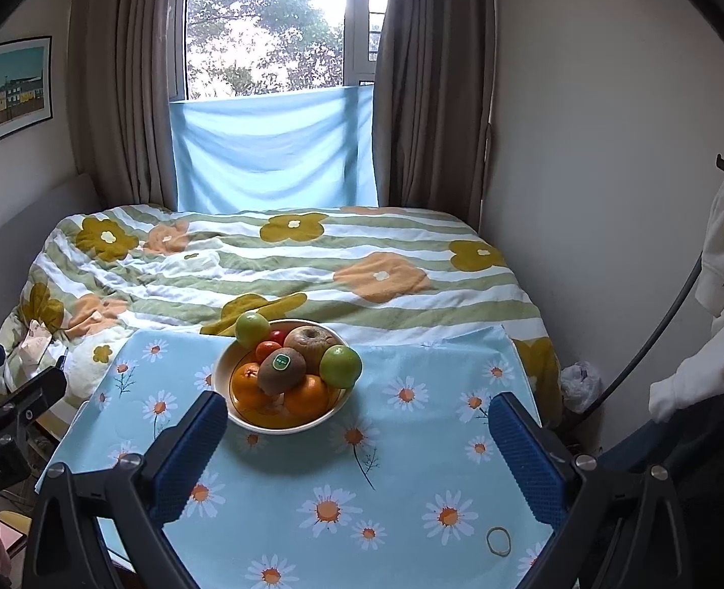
Q1. I want to know how far the point at (563,325) is from the camera. No need to be exact.
A1. 88cm

Q2. depth of the point at (214,380)
No need to be exact.
A2. 38cm

Q3. Which is at a greater distance from the camera, the point at (161,194) or the point at (621,265)?
A3. the point at (161,194)

Q4. which one closer to camera, the point at (505,349) or the point at (348,571)?
A4. the point at (348,571)

Q5. Find the depth of the point at (230,74). No need to be exact.
A5. 121cm

Q6. Between the point at (214,380) and the point at (505,349), how far is it? No need to be exact.
A6. 45cm

